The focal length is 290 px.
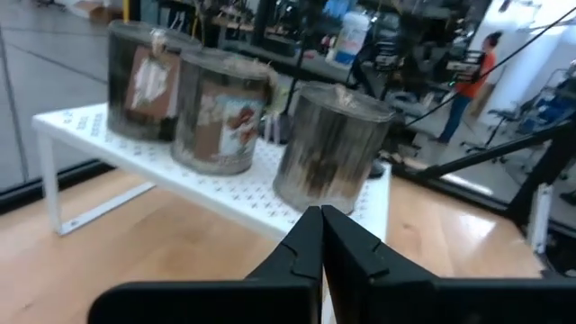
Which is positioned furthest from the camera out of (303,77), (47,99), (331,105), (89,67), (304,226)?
(89,67)

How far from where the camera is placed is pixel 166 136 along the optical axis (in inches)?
10.73

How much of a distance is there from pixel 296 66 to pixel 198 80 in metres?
0.917

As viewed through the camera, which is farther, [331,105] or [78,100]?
[78,100]

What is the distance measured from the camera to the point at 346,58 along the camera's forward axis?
1225 mm

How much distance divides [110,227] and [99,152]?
143 millimetres

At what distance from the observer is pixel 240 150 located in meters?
0.251

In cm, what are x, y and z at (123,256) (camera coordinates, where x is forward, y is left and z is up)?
(31.6, 18.2, -10.1)

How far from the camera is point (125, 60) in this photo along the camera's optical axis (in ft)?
0.768

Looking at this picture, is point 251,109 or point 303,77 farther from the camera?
point 303,77

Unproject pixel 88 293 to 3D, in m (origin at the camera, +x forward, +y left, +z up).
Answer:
(0.270, 0.189, -0.121)

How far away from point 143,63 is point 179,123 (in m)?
0.054

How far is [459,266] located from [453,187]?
0.315m

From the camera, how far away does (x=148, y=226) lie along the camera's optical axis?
14.34 inches

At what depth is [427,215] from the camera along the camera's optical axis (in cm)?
59.1

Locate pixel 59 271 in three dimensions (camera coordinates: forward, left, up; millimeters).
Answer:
(282, 225, -104)

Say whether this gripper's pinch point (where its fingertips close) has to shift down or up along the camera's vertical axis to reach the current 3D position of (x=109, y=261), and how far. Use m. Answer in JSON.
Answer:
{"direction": "down", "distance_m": 0.083}

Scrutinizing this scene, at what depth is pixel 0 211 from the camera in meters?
0.318

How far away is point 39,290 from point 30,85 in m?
3.305

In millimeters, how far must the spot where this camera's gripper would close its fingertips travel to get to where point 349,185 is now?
128

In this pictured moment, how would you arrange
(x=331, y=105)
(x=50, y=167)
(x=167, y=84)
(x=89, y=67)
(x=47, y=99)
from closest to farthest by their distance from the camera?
(x=331, y=105)
(x=167, y=84)
(x=50, y=167)
(x=47, y=99)
(x=89, y=67)

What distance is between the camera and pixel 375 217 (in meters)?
0.259

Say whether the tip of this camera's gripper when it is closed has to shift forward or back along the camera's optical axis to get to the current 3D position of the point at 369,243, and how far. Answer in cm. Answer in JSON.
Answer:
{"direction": "back", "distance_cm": 3.7}

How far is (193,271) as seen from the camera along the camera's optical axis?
0.323 metres

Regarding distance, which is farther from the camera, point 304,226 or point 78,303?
point 78,303

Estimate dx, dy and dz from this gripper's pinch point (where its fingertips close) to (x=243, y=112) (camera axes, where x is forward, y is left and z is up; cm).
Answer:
(12.3, 4.7, 6.1)

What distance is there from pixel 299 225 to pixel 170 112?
19.4 cm
